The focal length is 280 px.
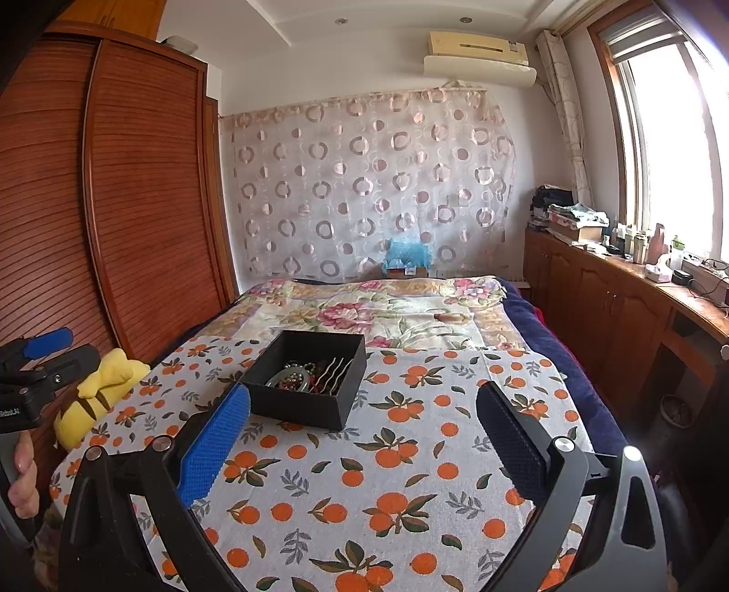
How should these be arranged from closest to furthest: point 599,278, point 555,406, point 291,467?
point 291,467
point 555,406
point 599,278

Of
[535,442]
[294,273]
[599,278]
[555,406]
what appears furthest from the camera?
[294,273]

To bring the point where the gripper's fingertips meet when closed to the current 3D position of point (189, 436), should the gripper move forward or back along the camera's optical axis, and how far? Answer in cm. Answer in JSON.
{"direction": "back", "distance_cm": 6.0}

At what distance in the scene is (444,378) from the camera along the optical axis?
36.6 centimetres

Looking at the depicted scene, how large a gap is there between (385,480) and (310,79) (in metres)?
2.49

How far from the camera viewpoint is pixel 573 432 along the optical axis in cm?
23.4

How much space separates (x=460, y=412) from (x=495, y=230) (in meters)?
1.99

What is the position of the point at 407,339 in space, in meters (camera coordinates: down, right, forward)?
(0.114, 0.160, 1.001)

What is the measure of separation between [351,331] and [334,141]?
155.2cm

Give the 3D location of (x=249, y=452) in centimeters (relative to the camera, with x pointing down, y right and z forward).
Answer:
(16.4, -12.8, 26.8)

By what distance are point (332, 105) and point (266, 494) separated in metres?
2.29

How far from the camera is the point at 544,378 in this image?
329 mm

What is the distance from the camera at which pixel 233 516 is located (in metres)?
0.19

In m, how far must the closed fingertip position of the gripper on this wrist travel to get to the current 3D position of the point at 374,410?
0.21

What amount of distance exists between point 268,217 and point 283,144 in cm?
62.4

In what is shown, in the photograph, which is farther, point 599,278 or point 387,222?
point 387,222

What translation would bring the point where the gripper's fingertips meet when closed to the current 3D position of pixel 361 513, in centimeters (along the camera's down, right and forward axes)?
(14.7, -0.2, 7.2)

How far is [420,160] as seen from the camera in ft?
6.06

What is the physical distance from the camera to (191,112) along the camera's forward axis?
0.94m

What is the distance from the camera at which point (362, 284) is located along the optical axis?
1.55 meters

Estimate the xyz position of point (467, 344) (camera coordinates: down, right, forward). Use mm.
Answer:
(116, 322, 819)

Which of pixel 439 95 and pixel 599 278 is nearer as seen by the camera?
pixel 599 278

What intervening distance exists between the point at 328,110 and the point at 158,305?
1798mm

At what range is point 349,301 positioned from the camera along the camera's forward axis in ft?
4.55

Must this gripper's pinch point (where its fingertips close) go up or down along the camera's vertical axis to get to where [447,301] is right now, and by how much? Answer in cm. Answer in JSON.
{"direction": "up", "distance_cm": 6.6}

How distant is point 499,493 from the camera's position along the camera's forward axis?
19.7 cm

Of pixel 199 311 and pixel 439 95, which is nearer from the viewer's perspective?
pixel 199 311
